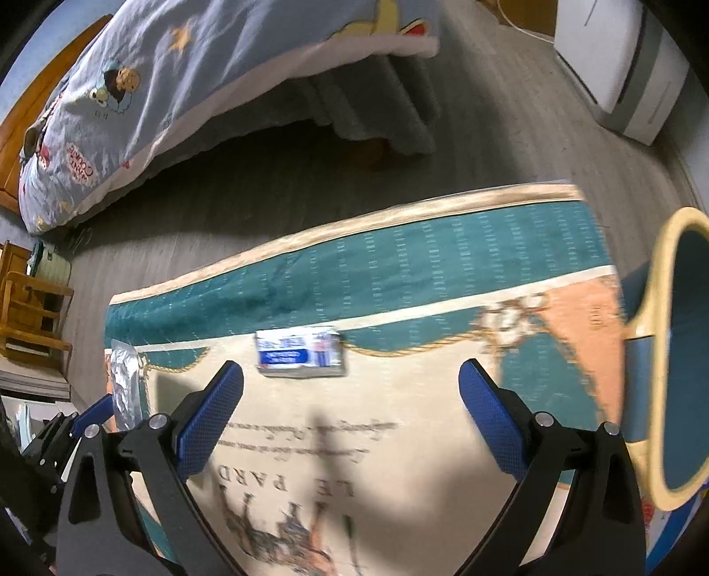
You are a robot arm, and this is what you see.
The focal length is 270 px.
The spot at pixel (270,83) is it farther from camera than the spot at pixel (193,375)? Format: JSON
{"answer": true}
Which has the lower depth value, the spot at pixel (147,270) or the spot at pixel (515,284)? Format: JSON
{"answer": "spot at pixel (515,284)"}
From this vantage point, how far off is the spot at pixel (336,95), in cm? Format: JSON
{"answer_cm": 27.0}
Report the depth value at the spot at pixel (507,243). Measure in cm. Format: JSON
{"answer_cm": 14.7}
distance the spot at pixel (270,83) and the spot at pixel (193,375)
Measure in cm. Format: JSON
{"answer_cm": 29.1}
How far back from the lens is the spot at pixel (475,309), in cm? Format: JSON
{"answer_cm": 14.5}
